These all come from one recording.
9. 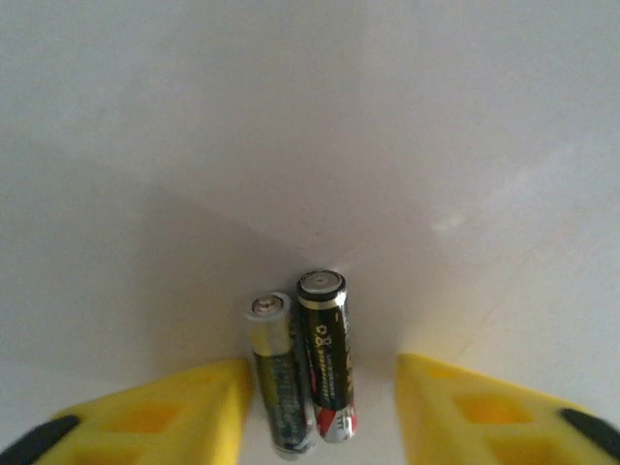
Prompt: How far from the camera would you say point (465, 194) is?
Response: That's 3.0 inches.

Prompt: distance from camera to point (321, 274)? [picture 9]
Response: It's 3.1 inches away.

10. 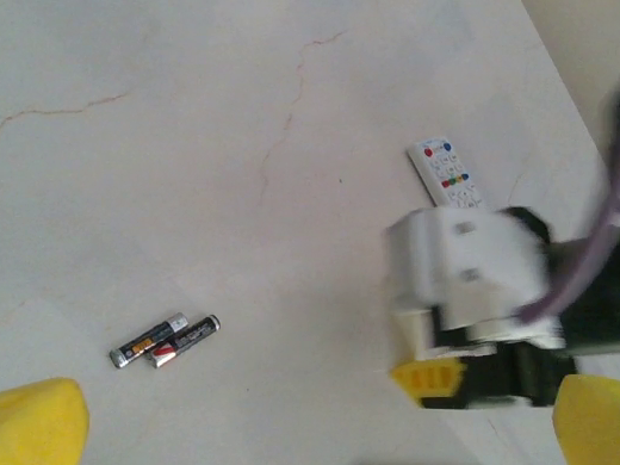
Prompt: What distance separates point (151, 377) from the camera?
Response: 9.8 inches from the camera.

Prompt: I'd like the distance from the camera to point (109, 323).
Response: I'd say 9.7 inches.

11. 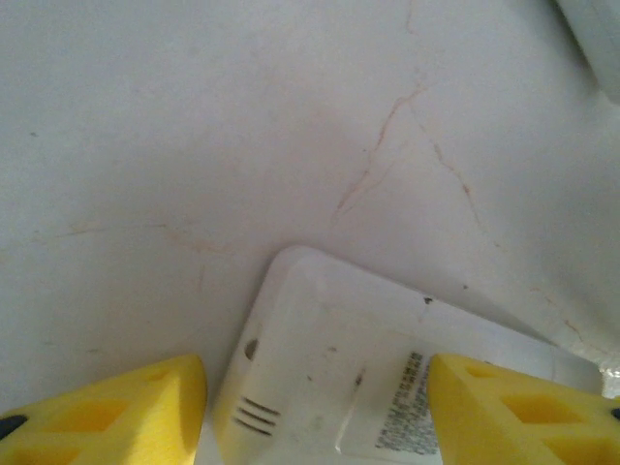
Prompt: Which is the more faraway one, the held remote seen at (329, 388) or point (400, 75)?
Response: It would be point (400, 75).

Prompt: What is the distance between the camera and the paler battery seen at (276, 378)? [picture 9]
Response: Looks like 3.2 inches.

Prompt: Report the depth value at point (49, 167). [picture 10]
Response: Roughly 10.2 inches from the viewpoint.

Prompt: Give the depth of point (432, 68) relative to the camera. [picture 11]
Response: Depth: 4.3 inches.

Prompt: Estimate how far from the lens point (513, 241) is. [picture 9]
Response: Around 3.2 inches.

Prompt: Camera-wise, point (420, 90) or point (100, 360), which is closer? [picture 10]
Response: Point (100, 360) is the nearer one.

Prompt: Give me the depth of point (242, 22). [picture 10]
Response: Looks like 14.7 inches.

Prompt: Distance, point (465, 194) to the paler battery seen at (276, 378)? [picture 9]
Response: Around 2.2 inches, point to point.

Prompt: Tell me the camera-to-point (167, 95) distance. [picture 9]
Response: 2.5 inches or so.

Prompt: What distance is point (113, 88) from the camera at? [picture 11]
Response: 3.2 inches.

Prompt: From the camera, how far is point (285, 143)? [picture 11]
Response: Point (285, 143) sits about 3.8 inches away.

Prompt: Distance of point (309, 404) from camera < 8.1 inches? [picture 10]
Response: No

